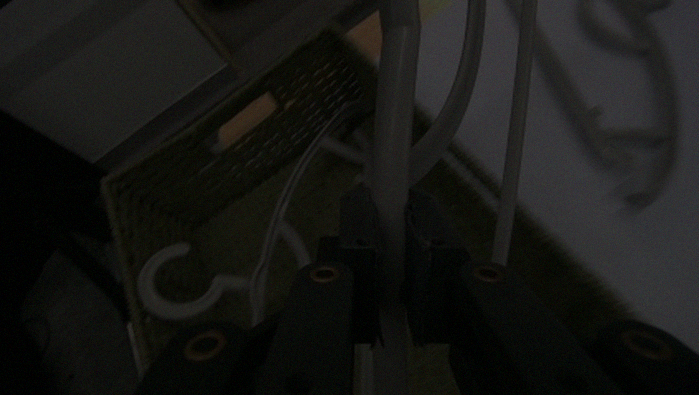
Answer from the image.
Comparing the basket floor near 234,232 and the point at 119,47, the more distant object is the point at 119,47.
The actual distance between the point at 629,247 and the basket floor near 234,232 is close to 0.37 metres.
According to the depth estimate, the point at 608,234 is 0.29 metres from the camera.
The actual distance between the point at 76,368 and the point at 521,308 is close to 1.46 metres.
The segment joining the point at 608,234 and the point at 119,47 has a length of 1.41 metres.
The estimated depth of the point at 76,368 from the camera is 1.11 metres.
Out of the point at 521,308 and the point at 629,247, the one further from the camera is the point at 629,247.
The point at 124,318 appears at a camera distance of 1.12 metres.
